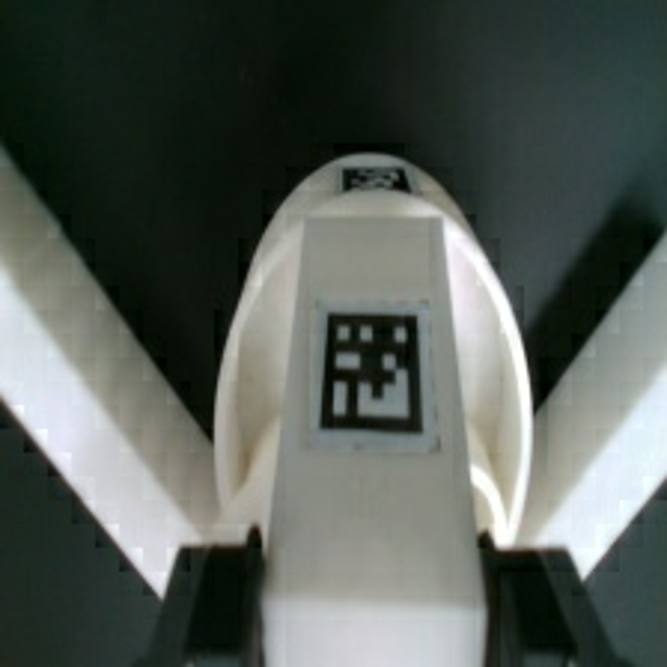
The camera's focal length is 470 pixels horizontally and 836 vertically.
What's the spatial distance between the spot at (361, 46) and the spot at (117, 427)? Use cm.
10.2 centimetres.
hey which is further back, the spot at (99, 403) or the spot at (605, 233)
The spot at (605, 233).
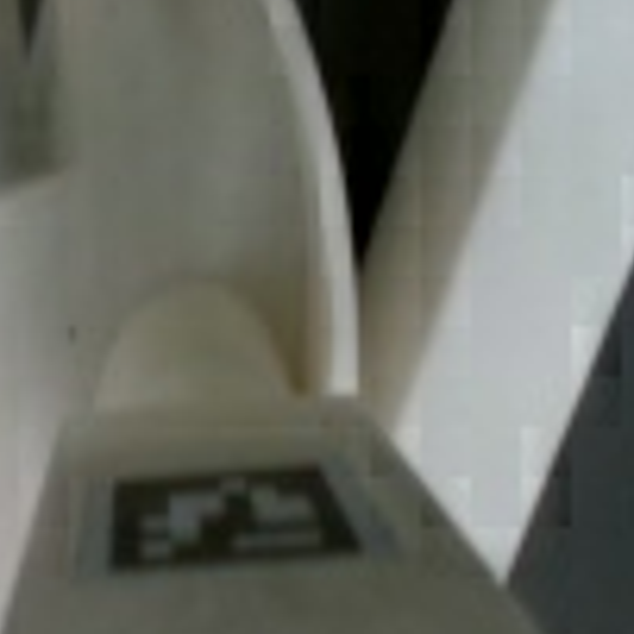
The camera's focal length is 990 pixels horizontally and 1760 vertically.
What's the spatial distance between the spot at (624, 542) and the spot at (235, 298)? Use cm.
7.6 centimetres.
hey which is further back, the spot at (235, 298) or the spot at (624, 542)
The spot at (624, 542).
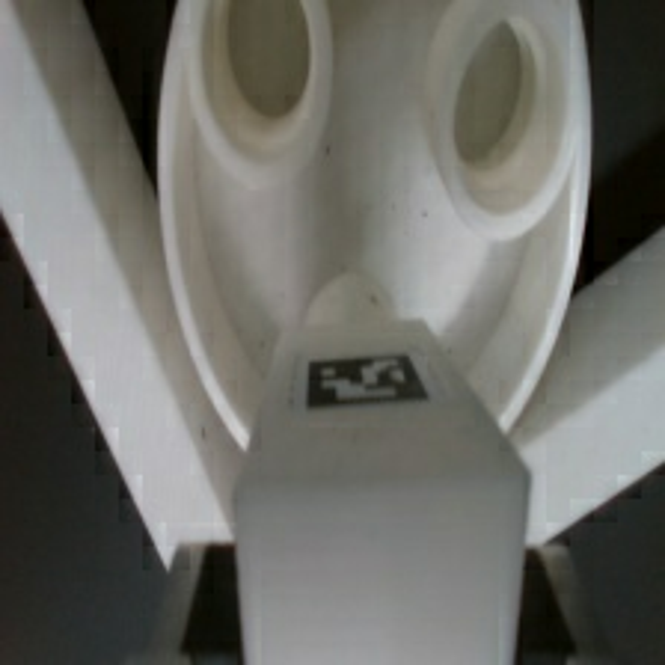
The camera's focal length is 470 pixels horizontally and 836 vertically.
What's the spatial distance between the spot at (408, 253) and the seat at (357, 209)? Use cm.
1.7 centimetres.
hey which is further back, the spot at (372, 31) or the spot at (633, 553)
The spot at (633, 553).
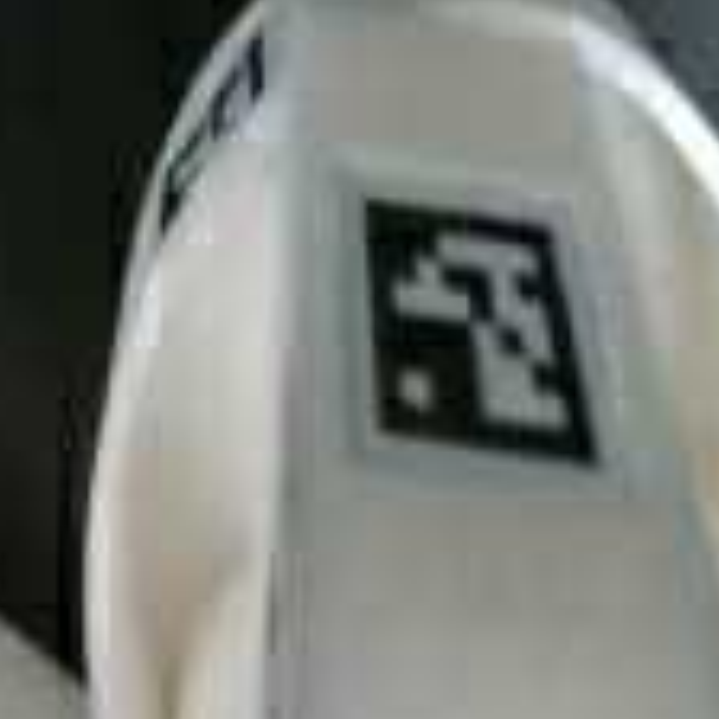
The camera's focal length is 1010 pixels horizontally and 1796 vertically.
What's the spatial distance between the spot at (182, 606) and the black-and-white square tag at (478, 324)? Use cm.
6.9 centimetres.
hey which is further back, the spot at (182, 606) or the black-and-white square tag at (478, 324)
The spot at (182, 606).
